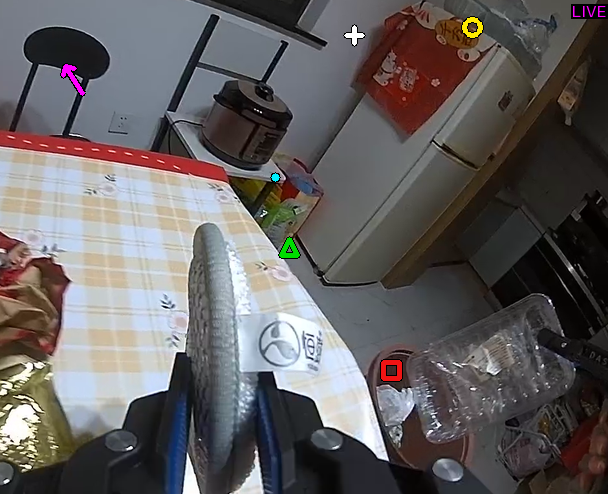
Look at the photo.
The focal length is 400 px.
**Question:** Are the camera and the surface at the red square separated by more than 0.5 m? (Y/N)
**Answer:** Y.

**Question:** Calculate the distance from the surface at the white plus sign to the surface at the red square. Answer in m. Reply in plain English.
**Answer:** The distance separating the surface at the white plus sign and the surface at the red square is roughly 1.5 m.

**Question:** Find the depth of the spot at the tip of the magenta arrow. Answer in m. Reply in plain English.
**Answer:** In camera coordinates, the spot at the tip of the magenta arrow has a depth of 0.8 m.

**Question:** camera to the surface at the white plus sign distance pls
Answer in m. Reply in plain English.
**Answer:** The surface at the white plus sign sits 1.6 m from the camera.

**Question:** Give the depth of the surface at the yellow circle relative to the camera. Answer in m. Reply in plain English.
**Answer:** The surface at the yellow circle lies at roughly 1.3 m from the camera.

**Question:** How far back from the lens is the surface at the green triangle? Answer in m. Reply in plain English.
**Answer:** The surface at the green triangle lies at roughly 2.0 m from the camera.

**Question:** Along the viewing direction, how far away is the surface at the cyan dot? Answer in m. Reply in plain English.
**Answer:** The scene depth at the surface at the cyan dot is 1.5 m.

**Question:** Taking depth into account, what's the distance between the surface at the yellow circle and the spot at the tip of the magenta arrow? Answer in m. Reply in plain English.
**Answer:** The estimated distance from the spot at the tip of the magenta arrow to the surface at the yellow circle is 1.5 m.

